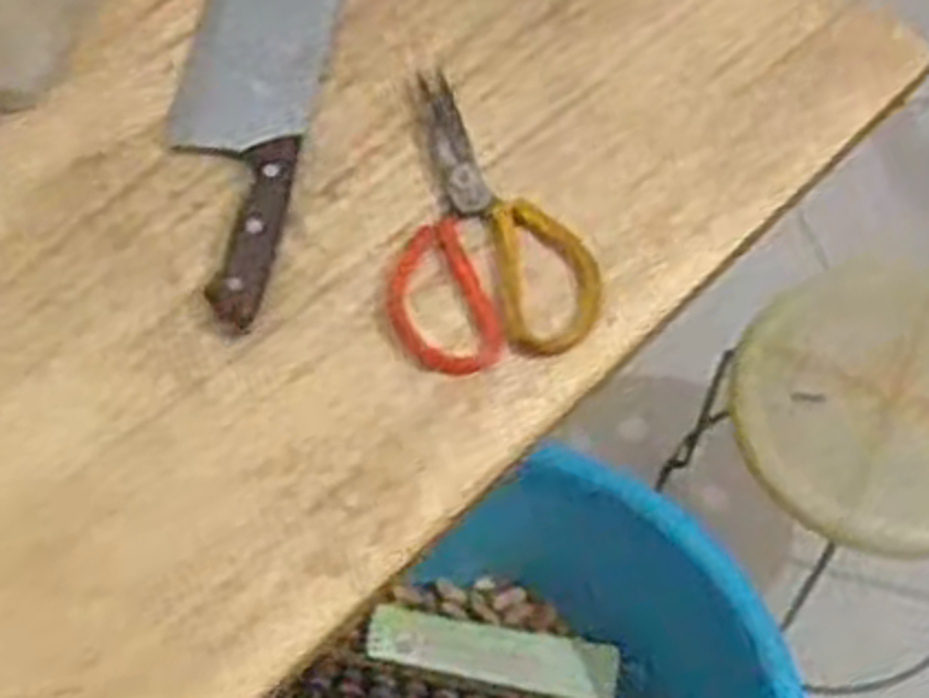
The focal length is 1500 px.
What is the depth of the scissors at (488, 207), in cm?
86.1
